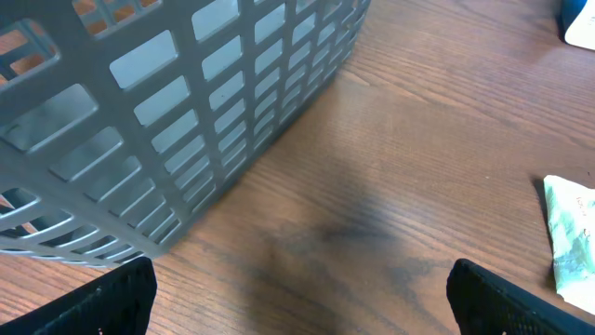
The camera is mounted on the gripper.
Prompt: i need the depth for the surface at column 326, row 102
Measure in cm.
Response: Estimated at 35.3 centimetres.

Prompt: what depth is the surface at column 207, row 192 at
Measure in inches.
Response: The surface at column 207, row 192 sits about 9.5 inches away.

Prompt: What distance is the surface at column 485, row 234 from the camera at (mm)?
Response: Its depth is about 280 millimetres.

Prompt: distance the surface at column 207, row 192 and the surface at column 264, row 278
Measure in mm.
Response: Somewhere around 85 millimetres.

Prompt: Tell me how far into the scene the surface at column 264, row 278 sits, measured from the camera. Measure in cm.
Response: Its depth is about 24.9 centimetres.

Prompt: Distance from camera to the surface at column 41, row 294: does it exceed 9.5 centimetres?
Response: yes

